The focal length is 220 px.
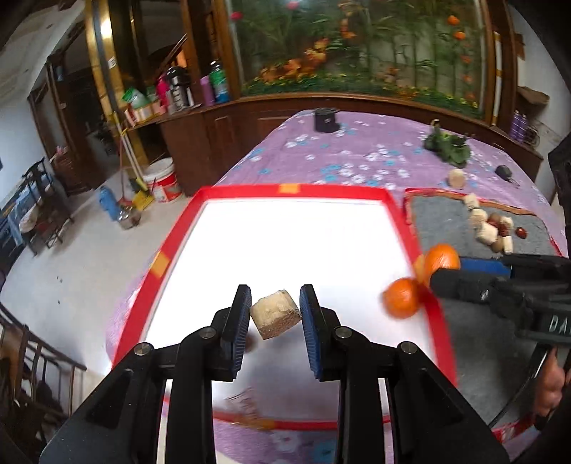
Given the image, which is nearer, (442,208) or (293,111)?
(442,208)

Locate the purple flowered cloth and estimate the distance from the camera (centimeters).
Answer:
[357,150], 43.0 centimeters

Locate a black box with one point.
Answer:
(326,120)

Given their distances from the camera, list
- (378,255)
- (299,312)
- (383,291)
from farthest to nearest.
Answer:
(378,255)
(383,291)
(299,312)

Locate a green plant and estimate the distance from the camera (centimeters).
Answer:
(448, 150), 35.6 centimeters

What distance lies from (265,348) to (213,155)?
156.0 cm

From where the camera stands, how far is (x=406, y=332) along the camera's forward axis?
0.148 m

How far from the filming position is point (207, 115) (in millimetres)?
1292

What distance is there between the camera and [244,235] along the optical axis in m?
0.256

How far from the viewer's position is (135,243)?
4.970 feet

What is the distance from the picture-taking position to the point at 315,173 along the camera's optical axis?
0.370m

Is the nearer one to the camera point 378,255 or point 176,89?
point 378,255

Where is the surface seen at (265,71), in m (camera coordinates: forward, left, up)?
(1.179, 0.060, 1.082)

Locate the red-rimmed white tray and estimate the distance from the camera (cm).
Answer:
(296, 193), 29.0 cm

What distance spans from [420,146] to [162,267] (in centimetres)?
60.5

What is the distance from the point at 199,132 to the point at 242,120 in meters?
0.318

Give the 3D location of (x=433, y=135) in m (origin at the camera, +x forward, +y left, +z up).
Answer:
(0.393, -0.390, 0.240)

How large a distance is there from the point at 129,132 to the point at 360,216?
2117 millimetres

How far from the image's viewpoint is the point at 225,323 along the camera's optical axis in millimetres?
85

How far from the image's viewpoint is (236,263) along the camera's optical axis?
225 millimetres

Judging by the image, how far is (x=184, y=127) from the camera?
135.9cm
